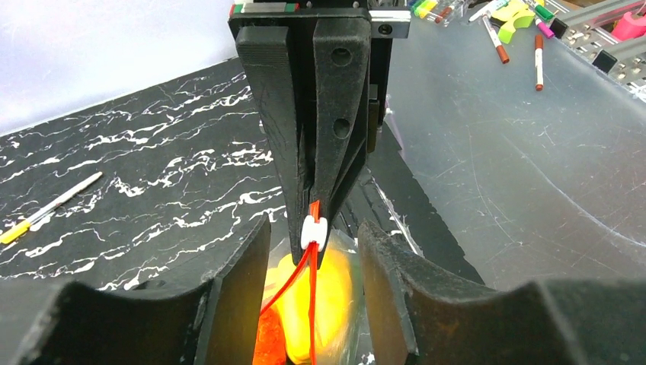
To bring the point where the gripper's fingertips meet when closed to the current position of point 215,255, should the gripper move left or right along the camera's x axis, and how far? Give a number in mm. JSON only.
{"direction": "left", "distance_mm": 29}

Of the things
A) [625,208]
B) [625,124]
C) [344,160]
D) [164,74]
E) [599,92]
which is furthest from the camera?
[164,74]

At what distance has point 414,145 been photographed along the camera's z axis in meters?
0.501

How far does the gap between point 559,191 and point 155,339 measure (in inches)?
20.53

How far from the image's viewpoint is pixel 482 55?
596mm

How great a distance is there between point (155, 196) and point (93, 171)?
0.451 ft

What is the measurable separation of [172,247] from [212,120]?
0.775 ft

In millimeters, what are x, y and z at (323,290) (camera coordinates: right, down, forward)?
(5, 80, 251)

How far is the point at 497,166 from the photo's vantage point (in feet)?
1.531

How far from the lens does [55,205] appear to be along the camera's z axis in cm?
50.7

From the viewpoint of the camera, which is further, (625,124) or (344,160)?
(625,124)

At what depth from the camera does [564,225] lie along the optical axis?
0.411 m

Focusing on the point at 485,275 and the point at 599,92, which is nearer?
the point at 485,275

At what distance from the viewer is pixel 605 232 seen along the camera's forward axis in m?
0.402

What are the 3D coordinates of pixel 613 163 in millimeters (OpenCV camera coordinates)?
(413, -31, 452)

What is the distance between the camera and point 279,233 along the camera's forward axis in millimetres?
445

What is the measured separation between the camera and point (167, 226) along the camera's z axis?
1.541 ft

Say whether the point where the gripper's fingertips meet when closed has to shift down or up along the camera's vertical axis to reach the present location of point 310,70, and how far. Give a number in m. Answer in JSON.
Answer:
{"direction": "up", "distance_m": 0.072}

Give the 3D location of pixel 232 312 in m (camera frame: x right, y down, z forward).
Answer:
(-0.023, 0.035, 0.090)

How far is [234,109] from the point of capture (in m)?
0.584

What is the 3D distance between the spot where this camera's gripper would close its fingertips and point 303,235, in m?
0.007

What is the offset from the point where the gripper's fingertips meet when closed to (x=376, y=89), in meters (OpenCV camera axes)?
(0.033, -0.069, 0.024)

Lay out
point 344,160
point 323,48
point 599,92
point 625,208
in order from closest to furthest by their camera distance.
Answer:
point 323,48 < point 344,160 < point 625,208 < point 599,92

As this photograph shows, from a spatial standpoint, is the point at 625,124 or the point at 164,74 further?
the point at 164,74

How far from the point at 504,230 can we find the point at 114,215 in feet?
1.794

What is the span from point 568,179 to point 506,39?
30.5cm

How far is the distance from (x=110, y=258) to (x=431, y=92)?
1.826ft
